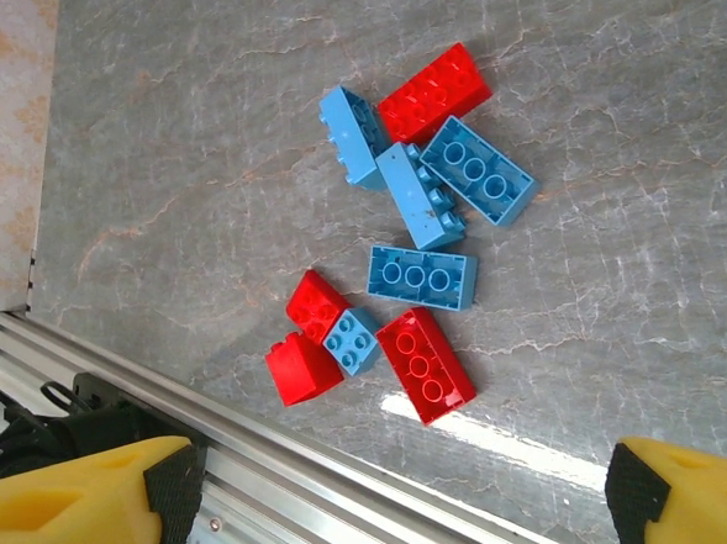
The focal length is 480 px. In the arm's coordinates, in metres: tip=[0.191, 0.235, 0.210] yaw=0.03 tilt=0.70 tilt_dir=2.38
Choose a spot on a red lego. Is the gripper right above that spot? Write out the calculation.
Red lego: pixel (415, 346)
Where the gripper would land: (586, 348)
Offset right in the image ≈ -0.093 m
Offset up in the image ≈ -0.001 m
Image right, in the arm's axes = (cos(yaw), sin(yaw)) = (cos(0.03), sin(0.03)) = (1.000, 0.030)
Image up, in the arm's axes = (-sin(yaw), cos(yaw)) = (-0.030, 1.000)
Move = offset right * image right + offset up * image up = -0.093 * (1.000, 0.030) + (-0.001) * (-0.030, 1.000) = (-0.093, -0.004) m
Target = tip + move = (0.191, 0.235) + (-0.093, -0.004) = (0.098, 0.231) m
Distance to move = sqrt((-0.093)^2 + (-0.004)^2) = 0.093 m
Lined up (within 0.02 m)? 0.093 >= 0.02, so no
